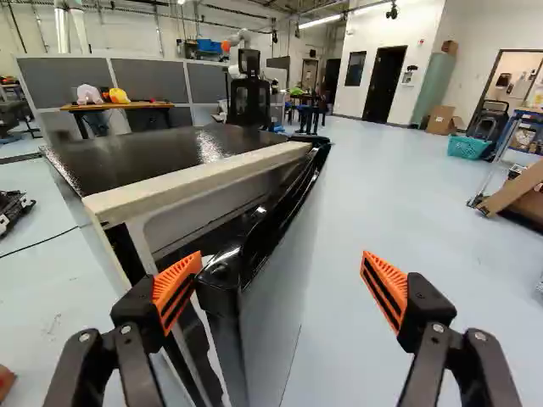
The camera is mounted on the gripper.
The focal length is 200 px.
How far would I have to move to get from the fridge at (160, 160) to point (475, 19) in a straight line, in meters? roughly 8.386 meters
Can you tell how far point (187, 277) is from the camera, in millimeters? roughly 157 millimeters
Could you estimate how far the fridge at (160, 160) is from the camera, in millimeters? roughly 335 millimeters
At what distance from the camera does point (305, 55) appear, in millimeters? roughly 7892 millimeters
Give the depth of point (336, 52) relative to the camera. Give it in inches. roughly 305.4 inches
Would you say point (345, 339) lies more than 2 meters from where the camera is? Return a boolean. false
